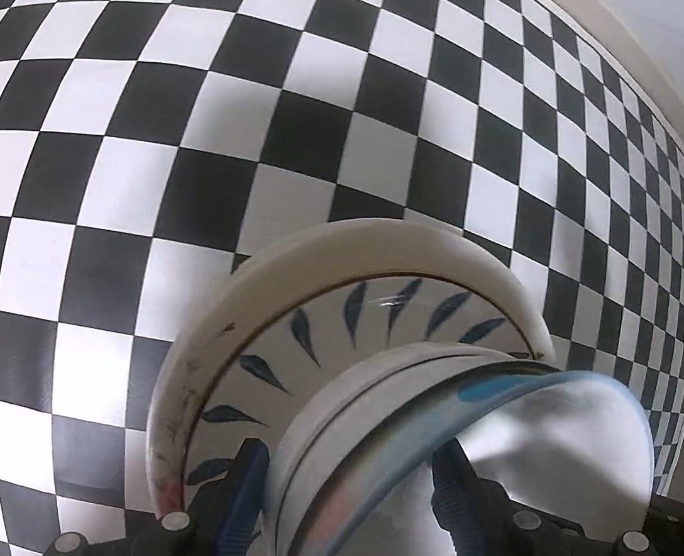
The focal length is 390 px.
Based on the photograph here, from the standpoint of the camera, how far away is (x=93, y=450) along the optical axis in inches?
5.35

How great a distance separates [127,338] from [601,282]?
317 millimetres

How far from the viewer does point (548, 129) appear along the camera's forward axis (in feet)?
0.788

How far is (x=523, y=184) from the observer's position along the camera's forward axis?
22.6 centimetres

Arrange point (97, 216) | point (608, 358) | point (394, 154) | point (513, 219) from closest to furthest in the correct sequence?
1. point (97, 216)
2. point (394, 154)
3. point (513, 219)
4. point (608, 358)

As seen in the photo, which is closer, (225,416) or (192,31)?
(225,416)

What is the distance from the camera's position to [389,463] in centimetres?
7.5

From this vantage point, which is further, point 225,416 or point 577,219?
point 577,219

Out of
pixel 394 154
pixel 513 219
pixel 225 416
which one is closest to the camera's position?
pixel 225 416

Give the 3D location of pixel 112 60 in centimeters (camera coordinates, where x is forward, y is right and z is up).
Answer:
(14.6, -11.3, 11.5)

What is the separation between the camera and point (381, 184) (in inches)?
7.49

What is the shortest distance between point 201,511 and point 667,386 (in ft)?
1.558

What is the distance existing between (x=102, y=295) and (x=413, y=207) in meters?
0.155

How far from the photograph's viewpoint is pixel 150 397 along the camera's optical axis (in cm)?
14.7

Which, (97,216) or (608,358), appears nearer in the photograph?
(97,216)

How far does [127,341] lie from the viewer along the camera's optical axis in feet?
0.479

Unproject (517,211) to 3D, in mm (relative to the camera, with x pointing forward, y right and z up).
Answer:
(222, 108, 45)

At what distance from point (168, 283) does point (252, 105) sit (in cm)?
9.1

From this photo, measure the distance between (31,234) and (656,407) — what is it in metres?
0.536

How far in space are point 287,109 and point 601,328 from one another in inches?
10.67

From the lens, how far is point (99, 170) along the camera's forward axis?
0.145 metres

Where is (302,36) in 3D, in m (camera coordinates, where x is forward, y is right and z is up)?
(0.180, -0.021, 0.133)

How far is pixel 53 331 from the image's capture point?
0.134 metres
